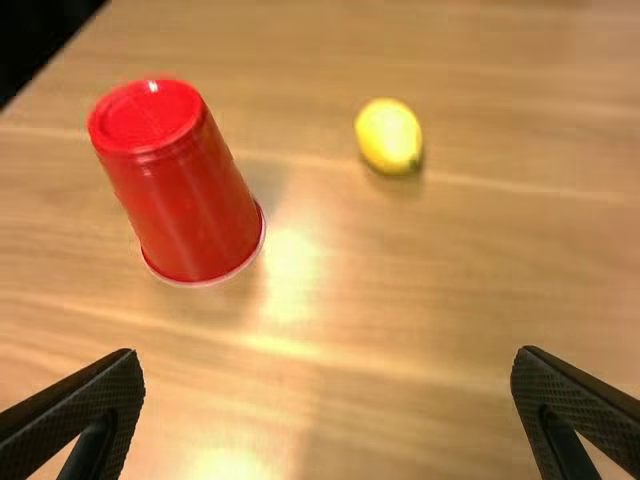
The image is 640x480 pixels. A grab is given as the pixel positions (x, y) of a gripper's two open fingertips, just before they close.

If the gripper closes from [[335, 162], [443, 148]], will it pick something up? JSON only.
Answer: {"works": true}

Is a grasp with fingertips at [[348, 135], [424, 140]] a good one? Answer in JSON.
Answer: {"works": true}

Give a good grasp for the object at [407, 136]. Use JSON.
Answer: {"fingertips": [[341, 143], [432, 155]]}

